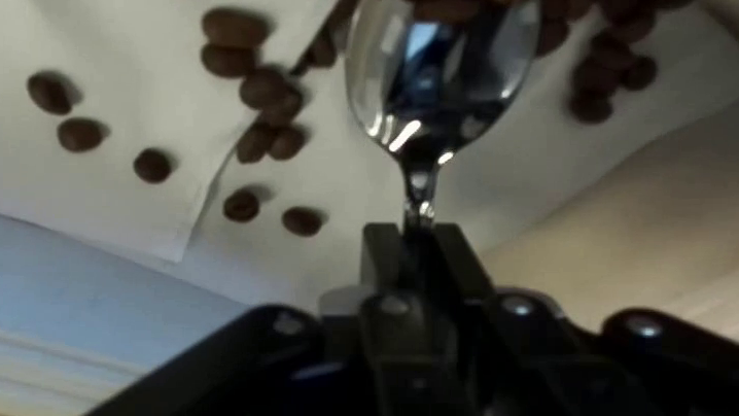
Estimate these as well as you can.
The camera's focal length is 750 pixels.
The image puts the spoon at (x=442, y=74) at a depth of 0.143m.
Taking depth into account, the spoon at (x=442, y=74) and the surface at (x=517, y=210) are 0.058m apart.
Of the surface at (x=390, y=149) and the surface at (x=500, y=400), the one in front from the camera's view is the surface at (x=500, y=400).
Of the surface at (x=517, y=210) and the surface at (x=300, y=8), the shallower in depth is the surface at (x=300, y=8).
